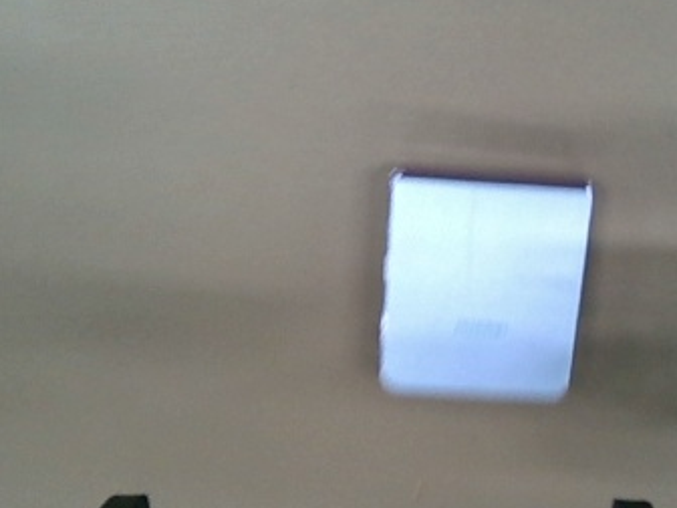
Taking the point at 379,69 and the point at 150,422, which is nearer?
the point at 379,69

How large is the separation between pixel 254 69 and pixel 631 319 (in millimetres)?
172

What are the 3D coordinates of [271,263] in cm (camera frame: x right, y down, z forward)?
(-2.6, 0.3, 31.0)

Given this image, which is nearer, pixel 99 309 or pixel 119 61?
pixel 119 61

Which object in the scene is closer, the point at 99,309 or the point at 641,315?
the point at 641,315

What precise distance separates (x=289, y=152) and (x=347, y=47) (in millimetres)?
45

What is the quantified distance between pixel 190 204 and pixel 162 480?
12.4 centimetres

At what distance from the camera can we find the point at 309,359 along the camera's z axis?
0.320 m

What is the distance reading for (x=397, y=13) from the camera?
0.275m

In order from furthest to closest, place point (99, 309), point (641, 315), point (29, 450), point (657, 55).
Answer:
point (29, 450)
point (99, 309)
point (641, 315)
point (657, 55)

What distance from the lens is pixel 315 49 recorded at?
0.283 meters

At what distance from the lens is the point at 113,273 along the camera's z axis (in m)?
0.322

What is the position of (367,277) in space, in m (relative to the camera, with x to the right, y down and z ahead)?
(0.012, 0.009, 0.306)

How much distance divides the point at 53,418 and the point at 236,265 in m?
0.108

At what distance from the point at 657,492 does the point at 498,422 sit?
0.075 metres

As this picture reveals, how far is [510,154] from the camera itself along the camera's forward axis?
28.3 cm

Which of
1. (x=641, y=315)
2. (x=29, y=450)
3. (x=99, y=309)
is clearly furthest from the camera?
(x=29, y=450)

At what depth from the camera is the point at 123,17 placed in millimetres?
291

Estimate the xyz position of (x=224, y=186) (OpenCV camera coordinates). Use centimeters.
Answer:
(-4.2, -2.6, 30.4)

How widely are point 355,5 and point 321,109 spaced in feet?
0.130

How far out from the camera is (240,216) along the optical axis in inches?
12.07

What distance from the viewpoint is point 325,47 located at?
282 mm

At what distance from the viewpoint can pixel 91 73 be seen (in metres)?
0.299
